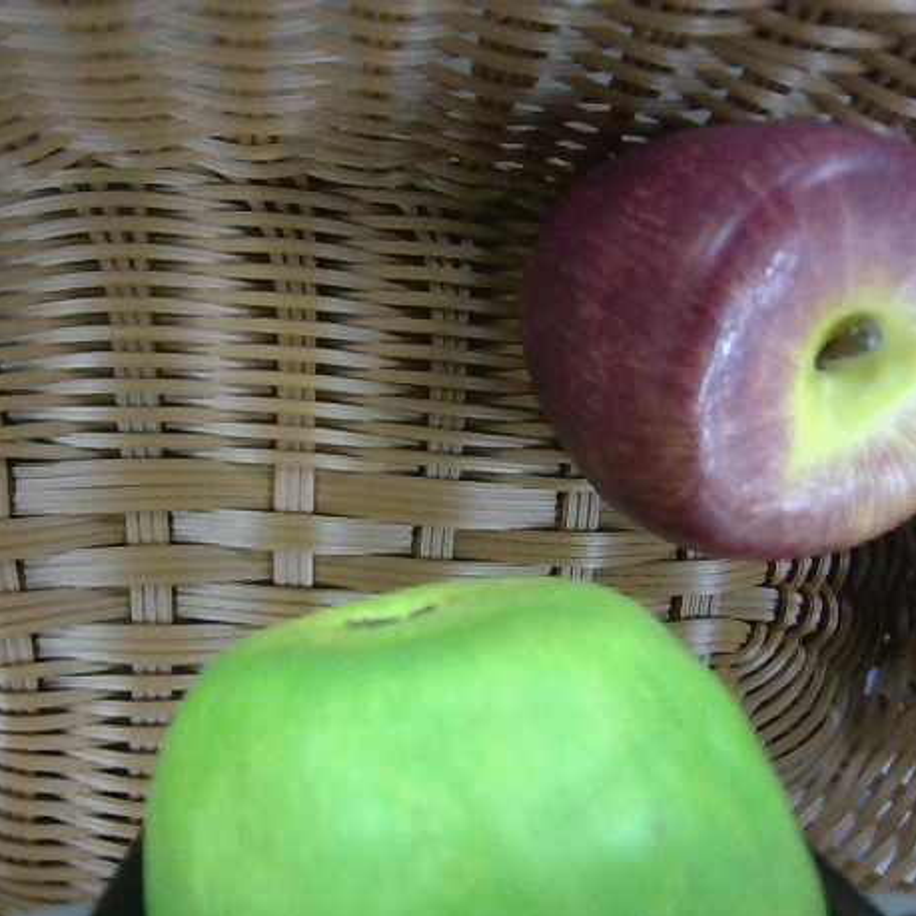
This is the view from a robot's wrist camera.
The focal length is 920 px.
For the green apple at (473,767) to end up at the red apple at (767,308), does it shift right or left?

right

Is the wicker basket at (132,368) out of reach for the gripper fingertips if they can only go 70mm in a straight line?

yes

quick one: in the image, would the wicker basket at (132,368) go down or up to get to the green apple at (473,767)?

down

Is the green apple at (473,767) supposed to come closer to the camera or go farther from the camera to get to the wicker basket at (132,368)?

farther

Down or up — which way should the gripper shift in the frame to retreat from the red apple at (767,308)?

down

